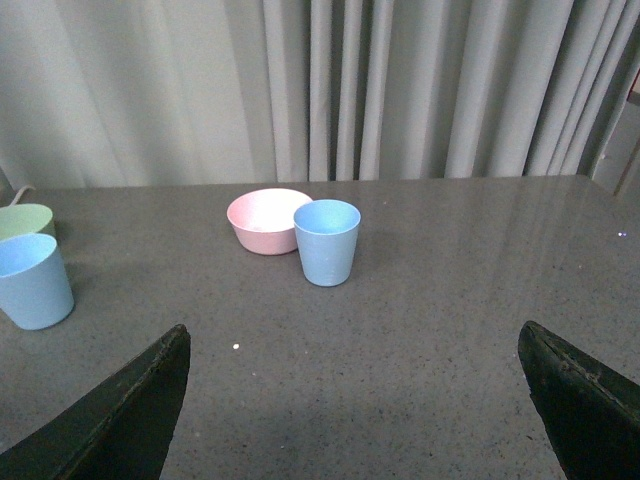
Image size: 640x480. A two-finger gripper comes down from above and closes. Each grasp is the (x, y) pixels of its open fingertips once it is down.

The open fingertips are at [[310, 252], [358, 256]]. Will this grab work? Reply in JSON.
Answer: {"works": false, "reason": "finger_hits_object"}

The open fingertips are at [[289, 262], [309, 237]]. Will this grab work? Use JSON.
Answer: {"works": true}

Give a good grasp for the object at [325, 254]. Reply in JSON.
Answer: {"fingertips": [[292, 256], [366, 244]]}

